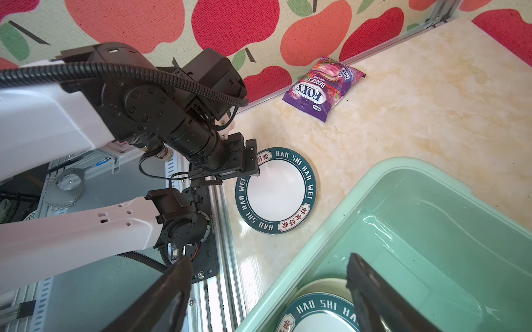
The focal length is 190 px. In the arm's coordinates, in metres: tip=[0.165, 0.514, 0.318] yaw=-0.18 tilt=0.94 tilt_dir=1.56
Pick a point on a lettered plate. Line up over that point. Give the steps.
Lettered plate: pixel (276, 196)
Where the gripper would land: (291, 262)
Gap right in the picture ≈ -0.048 m
Gap up in the picture ≈ 0.118 m
Picture right, in the arm's axes = (cos(yaw), sin(yaw)) = (cos(-0.18), sin(-0.18)) = (0.984, -0.179)
Picture up, in the arm's axes = (-sin(yaw), cos(yaw)) = (0.179, 0.984)
Move = gap right · picture right + gap up · picture up = -0.048 · (0.984, -0.179) + 0.118 · (0.179, 0.984) = (-0.026, 0.125) m
Target = tip + move = (0.165, 0.514) + (-0.026, 0.125) = (0.139, 0.639) m
Length of the move = √((-0.026)² + 0.125²) = 0.128 m
Lined up already (within 0.02 m)? 0.128 ≥ 0.02, so no
